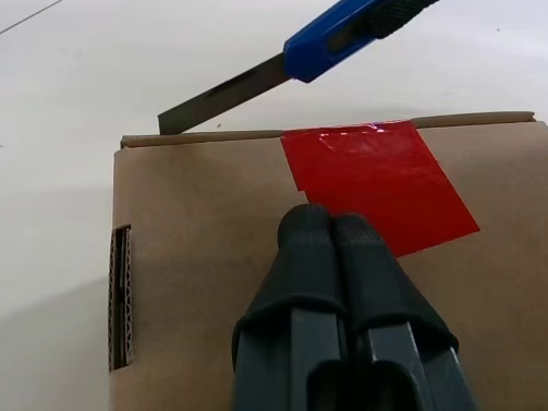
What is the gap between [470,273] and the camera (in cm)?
10.8

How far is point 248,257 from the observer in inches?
4.11

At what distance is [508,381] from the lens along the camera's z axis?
0.292ft

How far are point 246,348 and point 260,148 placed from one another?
79 mm

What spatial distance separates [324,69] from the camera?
0.429 ft

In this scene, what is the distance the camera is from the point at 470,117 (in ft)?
0.50

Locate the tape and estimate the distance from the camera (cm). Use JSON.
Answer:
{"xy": [380, 183], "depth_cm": 12.7}

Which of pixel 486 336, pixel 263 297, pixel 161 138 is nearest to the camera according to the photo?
pixel 263 297

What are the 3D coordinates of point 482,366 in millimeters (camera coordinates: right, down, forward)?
(46, 36, 91)

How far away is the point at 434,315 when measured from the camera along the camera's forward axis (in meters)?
0.07

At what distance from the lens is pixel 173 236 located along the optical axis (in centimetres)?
10.8

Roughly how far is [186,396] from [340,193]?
67 millimetres

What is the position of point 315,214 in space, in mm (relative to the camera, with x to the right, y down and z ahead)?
(10, 2, 100)

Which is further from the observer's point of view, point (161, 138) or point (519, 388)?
point (161, 138)

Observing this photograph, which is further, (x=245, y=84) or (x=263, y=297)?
(x=245, y=84)

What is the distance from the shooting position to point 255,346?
0.206 ft

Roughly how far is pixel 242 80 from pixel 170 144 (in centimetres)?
3.1

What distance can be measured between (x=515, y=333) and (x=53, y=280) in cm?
15.0
